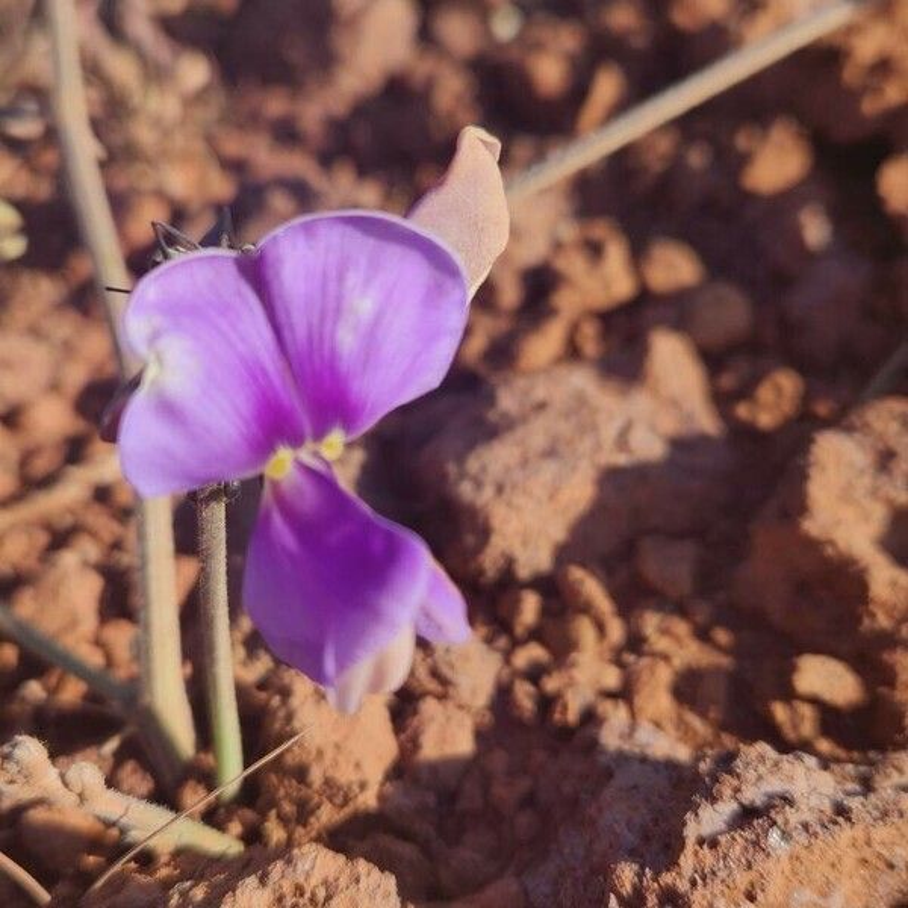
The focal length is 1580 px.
[request] Give me the width of the lower petal located at (x=330, y=575), please. Use centimeters.
[reply] 0.8 cm
[request] Tell me how far it is between the lower petal located at (x=330, y=575) and the dry grass blade located at (x=195, y=808). Use centimeters.
[reply] 2.5 cm
[request] I'd like to know the width of the purple flower. Use centimeters.
[reply] 1.5 cm
[request] How long would the dry grass blade located at (x=195, y=808) be if I held it up to a ruler? Use centimeters.
[reply] 1.5 cm
[request] Next: overall length of the purple flower. Use centimeters.
[reply] 2.2 cm
